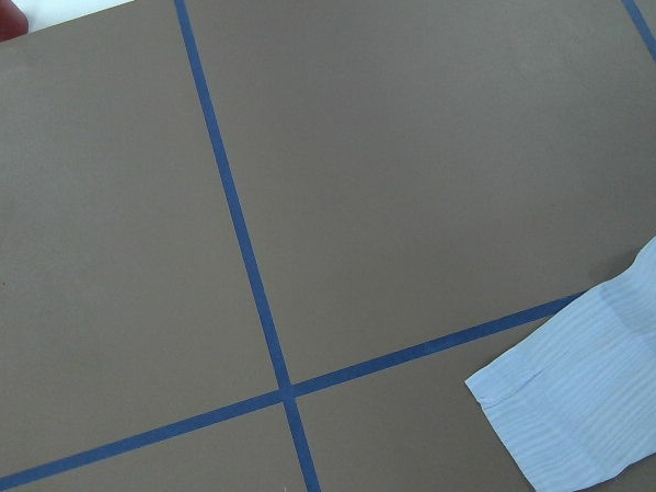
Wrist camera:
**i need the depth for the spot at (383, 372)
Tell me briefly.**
Approximately 0.404 m.

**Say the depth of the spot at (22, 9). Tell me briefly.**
About 0.633 m.

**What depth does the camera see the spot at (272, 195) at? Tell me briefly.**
Depth: 0.445 m.

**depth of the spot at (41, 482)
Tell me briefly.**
The camera is 0.397 m from the spot at (41, 482).

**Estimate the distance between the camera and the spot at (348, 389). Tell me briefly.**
Maybe 0.402 m.

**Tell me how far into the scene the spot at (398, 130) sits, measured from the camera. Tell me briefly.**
I'd estimate 0.454 m.

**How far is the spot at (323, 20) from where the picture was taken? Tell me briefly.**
0.485 m.

